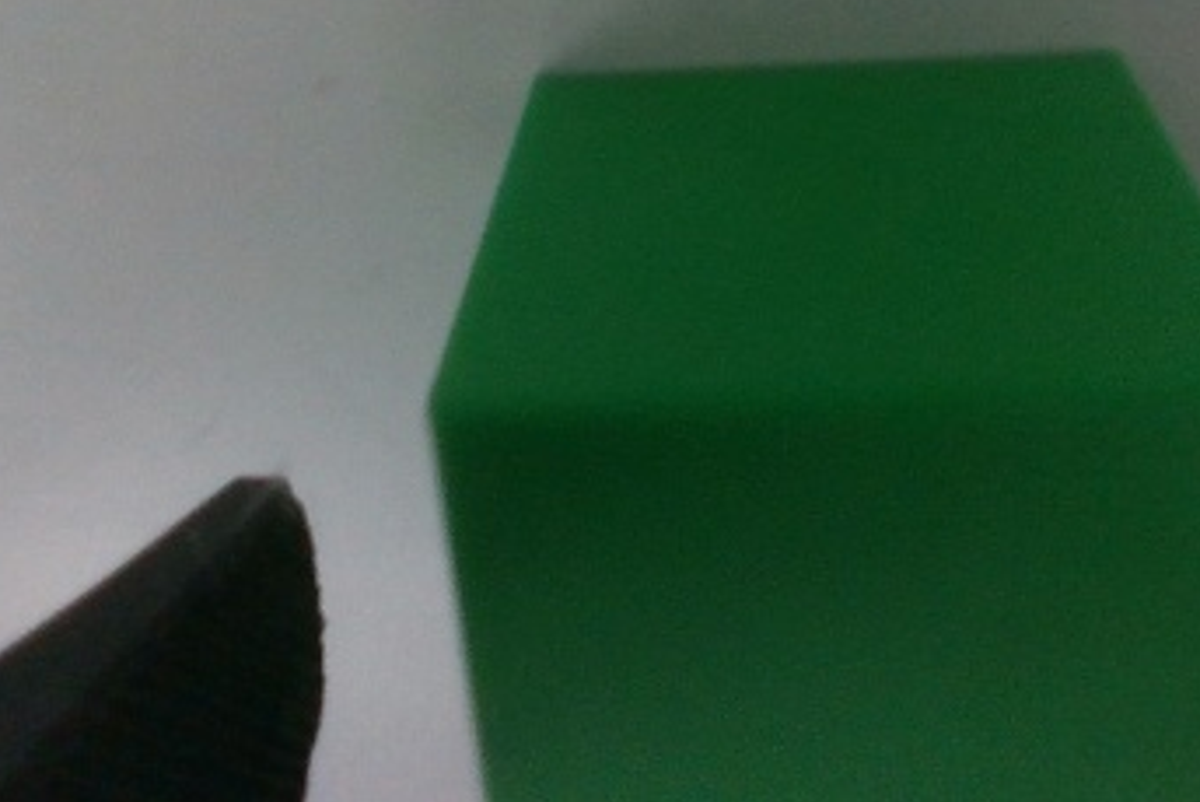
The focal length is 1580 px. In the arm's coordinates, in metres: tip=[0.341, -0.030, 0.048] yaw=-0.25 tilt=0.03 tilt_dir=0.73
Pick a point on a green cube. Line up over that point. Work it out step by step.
Green cube: pixel (855, 422)
Going straight down, the gripper lands at: (790, 608)
Error right in the picture ≈ 0.003 m
Error up in the picture ≈ 0.025 m
Picture right, in the arm's axes = (cos(yaw), sin(yaw)) = (cos(-0.25), sin(-0.25)) = (0.969, -0.247)
Picture up, in the arm's axes = (-sin(yaw), cos(yaw)) = (0.247, 0.969)
Move = error right × picture right + error up × picture up = 0.003 × (0.969, -0.247) + 0.025 × (0.247, 0.969) = (0.009, 0.023) m
Target = tip + move = (0.341, -0.030) + (0.009, 0.023) = (0.350, -0.007) m
Length of the move = √(0.009² + 0.023²) = 0.025 m
Lined up before the move (within 0.02 m)? 0.025 ≥ 0.02, so no
